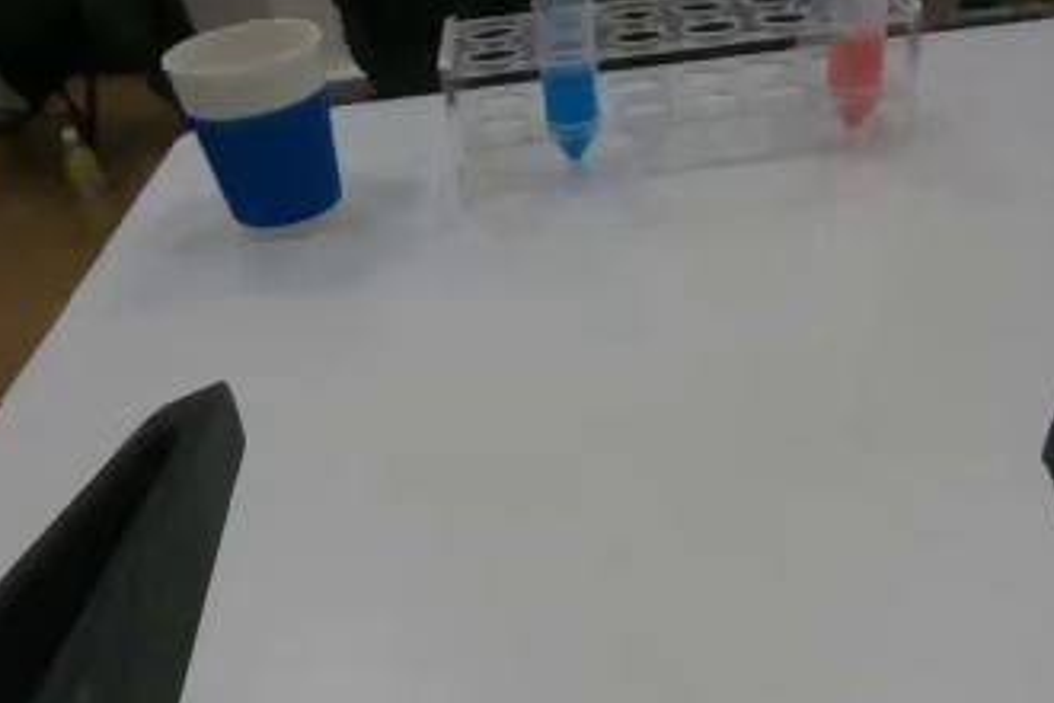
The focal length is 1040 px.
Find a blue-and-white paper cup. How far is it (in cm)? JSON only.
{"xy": [244, 68], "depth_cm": 47.7}
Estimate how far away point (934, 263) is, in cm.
44.9
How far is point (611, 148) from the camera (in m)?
0.57
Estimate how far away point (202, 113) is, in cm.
49.4
